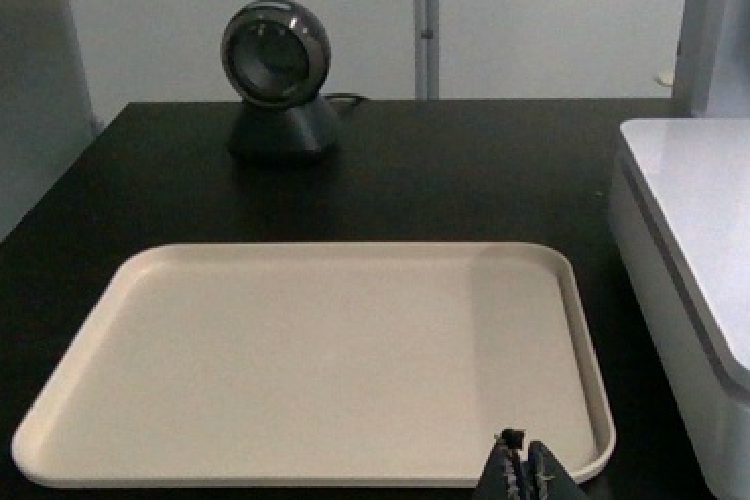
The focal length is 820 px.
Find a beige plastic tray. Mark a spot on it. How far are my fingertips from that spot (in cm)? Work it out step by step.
Where the fingertips would meet: pixel (514, 457), depth: about 10.0 cm
Beige plastic tray: pixel (309, 362), depth: about 47.5 cm
Ahead = object depth - fingertip depth = 47.5 - 10.0 = 37.5 cm
Right of the fingertips: about -8.7 cm
Down from the fingertips: about 3.0 cm
Total distance = sqrt(ahead^2 + right^2 + down^2) = sqrt(37.5^2 + (-8.7)^2 + 3.0^2) = 38.6 cm
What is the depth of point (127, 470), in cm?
40.4
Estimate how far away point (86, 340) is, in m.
0.481
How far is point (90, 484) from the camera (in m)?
0.393
